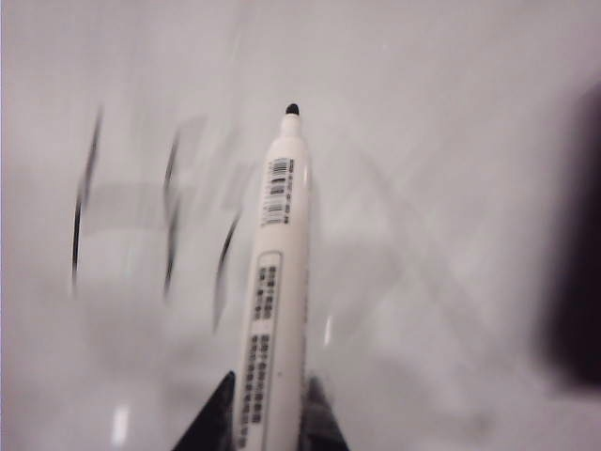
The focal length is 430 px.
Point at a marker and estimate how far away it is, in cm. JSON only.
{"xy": [268, 398], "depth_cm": 8.5}
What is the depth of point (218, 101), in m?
0.190
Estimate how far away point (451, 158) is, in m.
0.178
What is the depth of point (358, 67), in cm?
17.2
